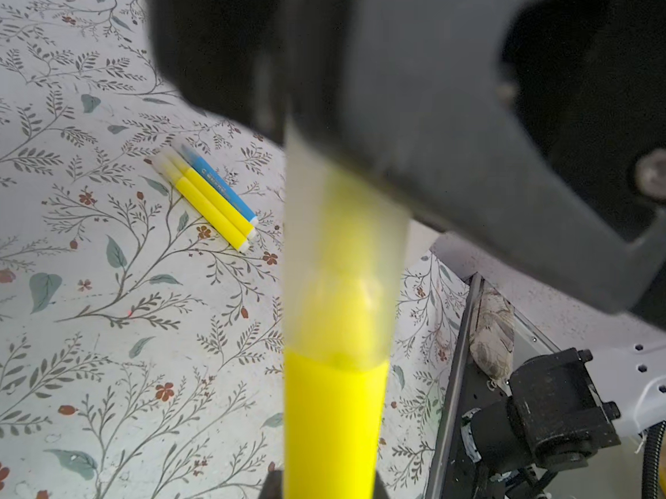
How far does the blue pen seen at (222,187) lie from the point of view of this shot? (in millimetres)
423mm.
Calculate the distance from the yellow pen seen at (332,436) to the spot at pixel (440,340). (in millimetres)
484mm.
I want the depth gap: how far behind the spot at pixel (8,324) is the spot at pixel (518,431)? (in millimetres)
116mm.
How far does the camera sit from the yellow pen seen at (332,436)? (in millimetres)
56mm.
